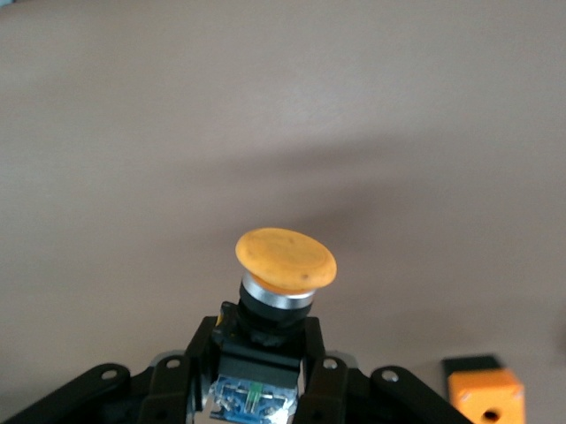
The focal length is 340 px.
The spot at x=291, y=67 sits 0.398 m from the camera.
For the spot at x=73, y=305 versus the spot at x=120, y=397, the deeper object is the spot at x=73, y=305.
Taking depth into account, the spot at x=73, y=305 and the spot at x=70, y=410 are 0.490 m apart.
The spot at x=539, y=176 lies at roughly 0.401 m from the camera.
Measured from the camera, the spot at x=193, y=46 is 0.402 m away.
